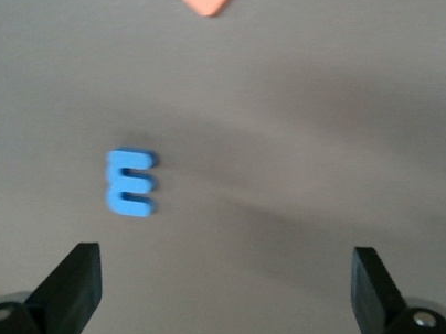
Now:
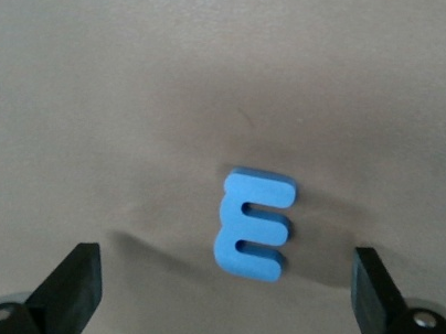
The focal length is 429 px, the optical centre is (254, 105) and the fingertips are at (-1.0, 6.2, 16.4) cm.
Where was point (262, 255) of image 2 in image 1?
[137, 200]
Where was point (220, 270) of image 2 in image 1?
[111, 212]
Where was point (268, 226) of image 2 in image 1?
[139, 182]
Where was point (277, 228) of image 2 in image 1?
[145, 183]
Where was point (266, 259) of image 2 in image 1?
[140, 203]
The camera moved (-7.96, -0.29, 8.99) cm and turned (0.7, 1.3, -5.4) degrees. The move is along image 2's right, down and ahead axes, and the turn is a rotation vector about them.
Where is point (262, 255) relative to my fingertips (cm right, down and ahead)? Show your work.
In image 1: (137, 200)
Lens distortion: small
With the camera's turn undone = (137, 200) rotated by (-0.7, -1.3, 5.4) degrees = (117, 194)
Parallax in x = 117 − 262 = -145 px
Pixels from centre = 117 − 254 = -137 px
Depth = (focal length × move right − pixels from centre × move ahead) ÷ parallax = (429 × (-7.96) − (-137) × 8.99) ÷ (-145) = (-3414.84 − (-1231.63)) ÷ (-145) = -2183.21 ÷ (-145) = 15.1 cm
Right of the camera = (x − centre x) × depth ÷ focal length = (262 − 254) × 15.1 ÷ 429 = 0.3 cm
Down from the camera = (y − centre y) × depth ÷ focal length = (255 − 105) × 15.1 ÷ 429 = 5.3 cm
From the fingertips = (right, down, depth) − fingertips = (0.3, 5.3, 15.1) − (-1.0, 6.2, 16.4) = (1.3, -0.9, -1.3) cm
Between the fingers? maybe
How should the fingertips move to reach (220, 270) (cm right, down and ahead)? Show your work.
In image 1: (111, 212)
Lens distortion: small
With the camera's turn undone = (111, 212) rotated by (-0.7, -1.3, 5.4) degrees = (90, 204)
Parallax in x = 90 − 220 = -130 px
Pixels from centre = 90 − 254 = -164 px
Depth = (focal length × move right − pixels from centre × move ahead) ÷ parallax = (429 × (-7.96) − (-164) × 8.99) ÷ (-130) = (-3414.84 − (-1474.36)) ÷ (-130) = -1940.48 ÷ (-130) = 14.9 cm
Right of the camera = (x − centre x) × depth ÷ focal length = (220 − 254) × 14.9 ÷ 429 = -1.2 cm
Down from the camera = (y − centre y) × depth ÷ focal length = (270 − 105) × 14.9 ÷ 429 = 5.7 cm
From the fingertips = (right, down, depth) − fingertips = (-1.2, 5.7, 14.9) − (-1.0, 6.2, 16.4) = (-0.2, -0.5, -1.5) cm
Between the fingers? yes
